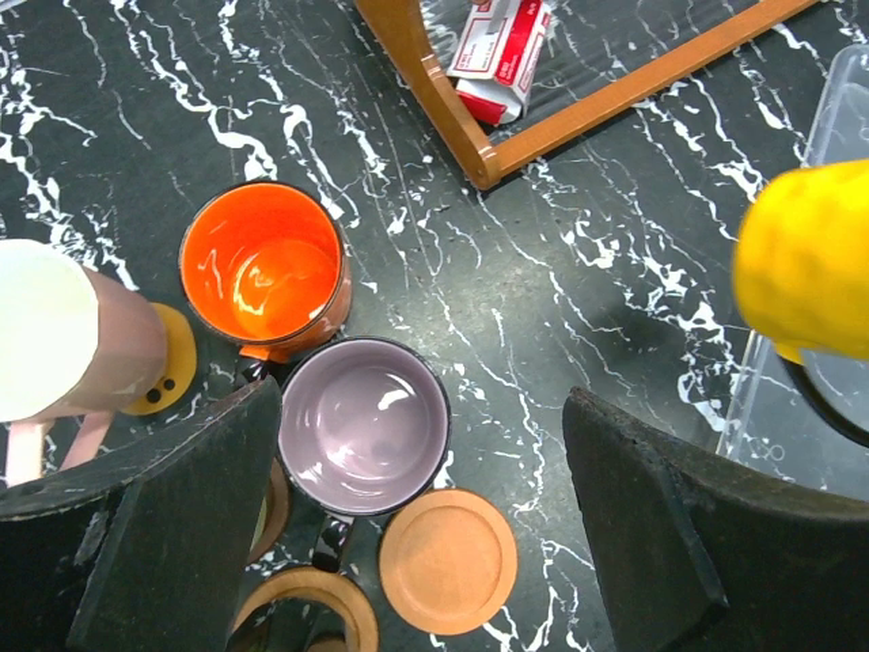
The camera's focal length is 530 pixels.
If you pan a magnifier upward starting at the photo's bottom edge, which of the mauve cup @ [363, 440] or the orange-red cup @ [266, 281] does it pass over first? the mauve cup
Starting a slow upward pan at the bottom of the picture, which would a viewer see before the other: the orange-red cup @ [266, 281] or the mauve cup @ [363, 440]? the mauve cup
